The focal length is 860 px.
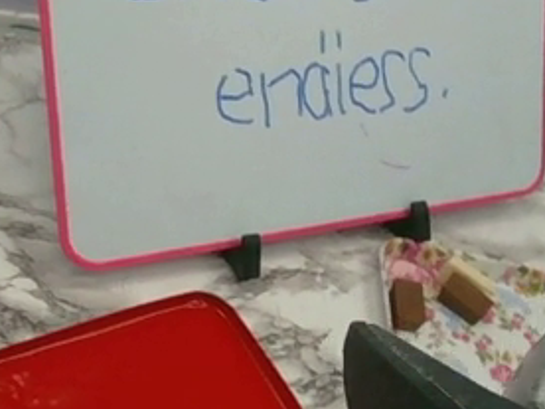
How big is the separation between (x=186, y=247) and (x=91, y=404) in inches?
5.10

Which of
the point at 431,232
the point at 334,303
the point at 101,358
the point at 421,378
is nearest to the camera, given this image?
the point at 421,378

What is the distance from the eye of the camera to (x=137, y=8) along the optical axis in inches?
21.05

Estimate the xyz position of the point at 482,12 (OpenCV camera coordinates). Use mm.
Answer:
(155, -144, 685)

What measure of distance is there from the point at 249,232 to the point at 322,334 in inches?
3.41

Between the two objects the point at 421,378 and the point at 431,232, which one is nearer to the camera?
the point at 421,378

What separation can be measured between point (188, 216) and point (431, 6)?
244 mm

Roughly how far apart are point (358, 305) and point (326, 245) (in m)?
0.06

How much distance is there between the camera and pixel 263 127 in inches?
23.47

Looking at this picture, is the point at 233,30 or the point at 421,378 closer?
the point at 421,378

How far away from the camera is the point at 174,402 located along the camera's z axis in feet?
1.70

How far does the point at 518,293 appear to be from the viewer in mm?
691

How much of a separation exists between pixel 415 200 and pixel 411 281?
7.0 cm

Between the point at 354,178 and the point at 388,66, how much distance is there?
0.09 metres

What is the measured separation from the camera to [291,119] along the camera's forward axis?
0.61 meters

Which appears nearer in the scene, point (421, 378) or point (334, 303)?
point (421, 378)

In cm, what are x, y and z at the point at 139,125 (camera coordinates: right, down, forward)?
(-8.7, -5.1, 54.6)

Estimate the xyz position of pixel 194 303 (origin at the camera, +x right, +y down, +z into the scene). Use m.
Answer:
(-0.053, 0.066, 0.570)

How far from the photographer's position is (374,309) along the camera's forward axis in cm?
63.3

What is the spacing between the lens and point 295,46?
1.970 ft

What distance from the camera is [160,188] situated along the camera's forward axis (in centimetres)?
56.0

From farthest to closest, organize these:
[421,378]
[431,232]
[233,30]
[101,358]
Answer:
1. [431,232]
2. [233,30]
3. [101,358]
4. [421,378]

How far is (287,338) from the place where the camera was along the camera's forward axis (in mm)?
585
